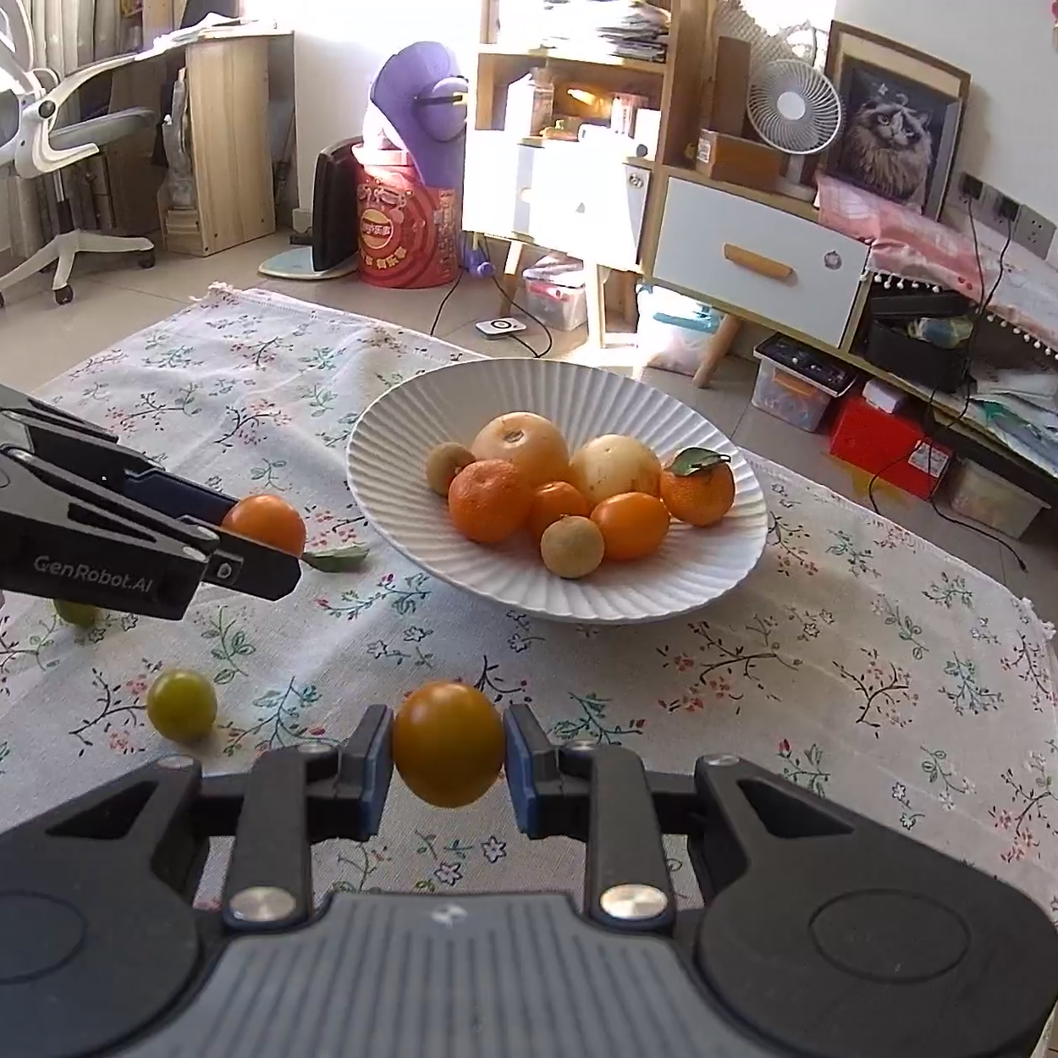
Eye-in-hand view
- If arms enter from the left and right edges of the photo and the nearer arm always does the grasp, should the right arm take the green leaf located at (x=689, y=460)?
- yes
- In a left-right mirrored copy of the photo, which side of the small orange fruit located at (x=487, y=498) is the green leaf on, right or left?
- left
- To make the small orange fruit located at (x=487, y=498)'s bounding box enclose the yellow-green fruit located at (x=181, y=701) as well, do you extend it on the left or right side?
- left
